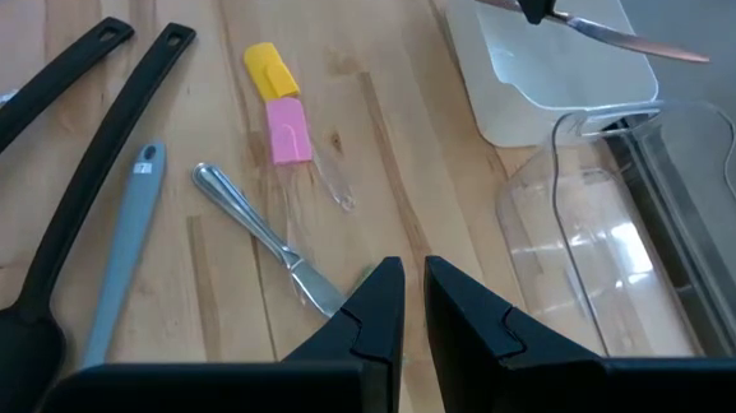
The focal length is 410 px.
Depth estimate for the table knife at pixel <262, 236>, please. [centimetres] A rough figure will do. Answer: The camera is separated from the table knife at pixel <262, 236> by 31 centimetres.
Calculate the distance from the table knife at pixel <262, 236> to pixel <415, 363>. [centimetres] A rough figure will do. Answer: The segment joining the table knife at pixel <262, 236> and pixel <415, 363> has a length of 15 centimetres.
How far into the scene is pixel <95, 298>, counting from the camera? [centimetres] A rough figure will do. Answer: Pixel <95, 298> sits 29 centimetres from the camera.
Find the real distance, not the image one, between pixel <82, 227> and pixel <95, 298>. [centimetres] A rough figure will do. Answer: The 3D distance between pixel <82, 227> and pixel <95, 298> comes to 5 centimetres.
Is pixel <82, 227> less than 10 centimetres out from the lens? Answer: Nope
